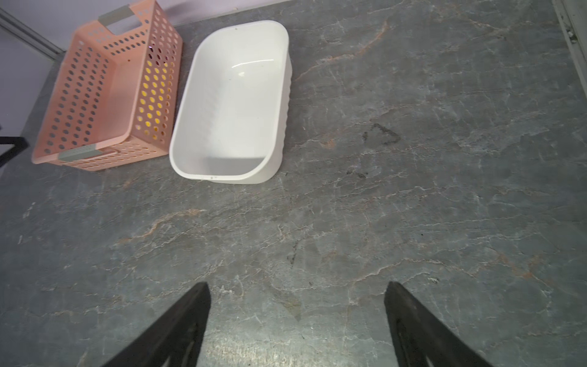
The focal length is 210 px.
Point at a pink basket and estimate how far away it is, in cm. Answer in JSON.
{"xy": [111, 110], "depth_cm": 45.6}
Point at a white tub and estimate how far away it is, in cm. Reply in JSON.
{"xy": [229, 131], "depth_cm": 35.9}
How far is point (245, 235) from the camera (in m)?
0.303
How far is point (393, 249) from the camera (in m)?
0.253
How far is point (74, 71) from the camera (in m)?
0.418
